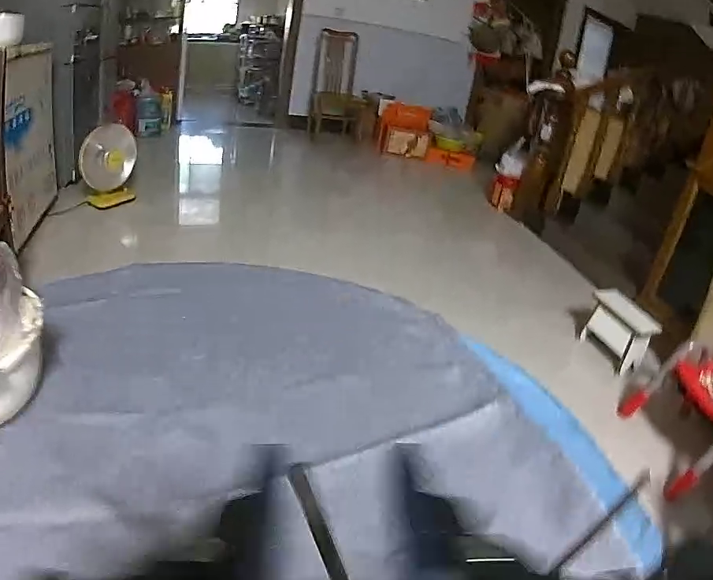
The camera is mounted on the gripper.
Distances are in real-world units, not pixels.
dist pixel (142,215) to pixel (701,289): 2.77m
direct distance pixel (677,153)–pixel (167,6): 4.29m
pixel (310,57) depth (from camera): 4.10m
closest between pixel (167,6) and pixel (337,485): Pixel (337,485)
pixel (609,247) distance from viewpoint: 2.55m
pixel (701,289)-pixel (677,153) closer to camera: Pixel (701,289)
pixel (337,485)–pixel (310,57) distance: 4.38m
